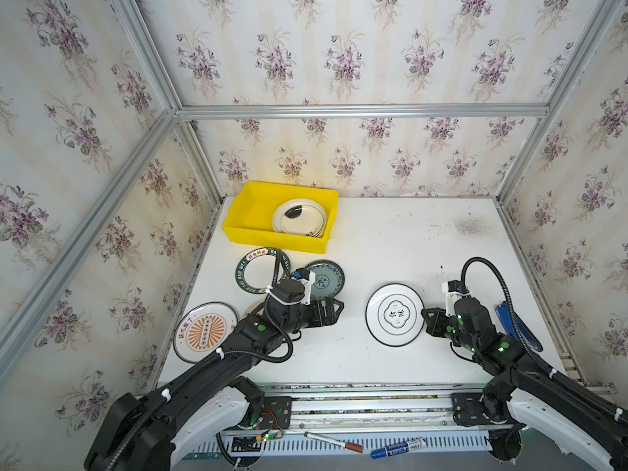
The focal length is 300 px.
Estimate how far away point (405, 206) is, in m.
1.238
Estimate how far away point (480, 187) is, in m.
1.279
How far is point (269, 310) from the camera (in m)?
0.628
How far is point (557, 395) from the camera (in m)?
0.514
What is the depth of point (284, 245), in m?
1.060
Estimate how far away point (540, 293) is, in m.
1.017
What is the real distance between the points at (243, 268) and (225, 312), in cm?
15.7
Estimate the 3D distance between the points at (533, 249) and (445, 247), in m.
0.327
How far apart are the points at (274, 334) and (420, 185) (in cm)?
88.7
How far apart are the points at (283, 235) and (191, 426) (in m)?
0.639
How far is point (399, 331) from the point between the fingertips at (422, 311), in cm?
8.9
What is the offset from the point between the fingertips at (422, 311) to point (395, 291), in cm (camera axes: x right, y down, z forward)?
-6.8, -4.0, 6.5
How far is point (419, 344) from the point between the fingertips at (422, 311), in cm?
10.3
